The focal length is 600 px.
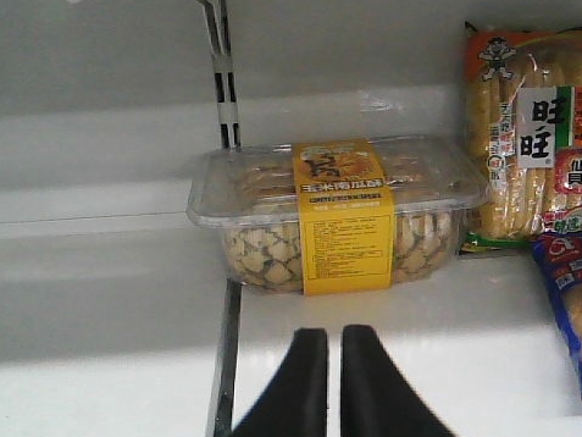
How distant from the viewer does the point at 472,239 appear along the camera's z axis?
0.545 meters

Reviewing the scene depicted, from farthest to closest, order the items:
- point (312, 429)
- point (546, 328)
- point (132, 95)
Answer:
point (132, 95) → point (546, 328) → point (312, 429)

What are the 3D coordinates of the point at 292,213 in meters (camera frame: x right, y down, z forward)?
(0.001, -0.004, 0.458)

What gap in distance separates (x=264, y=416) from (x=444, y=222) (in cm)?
41.6

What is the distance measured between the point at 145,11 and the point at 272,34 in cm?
11.2

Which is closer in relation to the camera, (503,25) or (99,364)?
(99,364)

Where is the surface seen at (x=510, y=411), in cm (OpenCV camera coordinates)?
(13.9, 12.2, 37.3)

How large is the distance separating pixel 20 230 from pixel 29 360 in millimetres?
207

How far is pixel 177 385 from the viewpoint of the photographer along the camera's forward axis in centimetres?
42.9

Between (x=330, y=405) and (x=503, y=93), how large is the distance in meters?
0.474

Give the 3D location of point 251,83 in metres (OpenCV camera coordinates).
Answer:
(-0.036, -0.127, 0.571)

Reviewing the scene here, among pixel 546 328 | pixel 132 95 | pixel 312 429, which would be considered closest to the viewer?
pixel 312 429

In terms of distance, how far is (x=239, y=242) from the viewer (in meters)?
0.487

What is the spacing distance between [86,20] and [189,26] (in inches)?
3.52

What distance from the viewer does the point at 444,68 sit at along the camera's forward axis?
56.4 centimetres

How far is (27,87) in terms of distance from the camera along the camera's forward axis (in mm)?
572

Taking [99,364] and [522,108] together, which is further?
[522,108]

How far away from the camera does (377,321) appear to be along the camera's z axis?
1.523 ft

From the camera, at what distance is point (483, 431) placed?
0.361m

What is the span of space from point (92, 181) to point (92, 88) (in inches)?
3.69

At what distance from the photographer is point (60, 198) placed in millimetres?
620

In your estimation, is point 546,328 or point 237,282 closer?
point 546,328

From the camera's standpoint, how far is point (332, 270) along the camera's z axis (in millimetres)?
482
